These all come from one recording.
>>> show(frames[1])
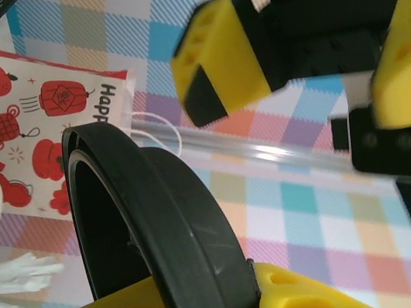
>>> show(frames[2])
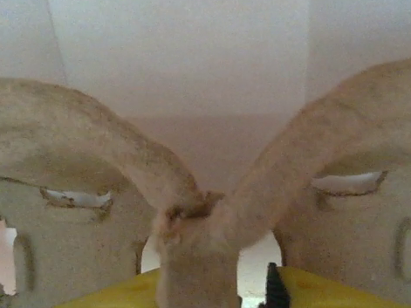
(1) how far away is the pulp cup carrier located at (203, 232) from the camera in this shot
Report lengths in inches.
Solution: 2.2
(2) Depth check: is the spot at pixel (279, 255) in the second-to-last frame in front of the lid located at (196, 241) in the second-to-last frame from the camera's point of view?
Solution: no
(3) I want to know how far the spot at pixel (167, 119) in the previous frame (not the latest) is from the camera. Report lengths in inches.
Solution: 33.6
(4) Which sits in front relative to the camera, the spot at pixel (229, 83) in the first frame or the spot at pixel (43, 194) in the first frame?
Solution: spot at pixel (229, 83) in the first frame
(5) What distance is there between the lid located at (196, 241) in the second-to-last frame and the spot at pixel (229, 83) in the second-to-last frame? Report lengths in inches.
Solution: 4.4
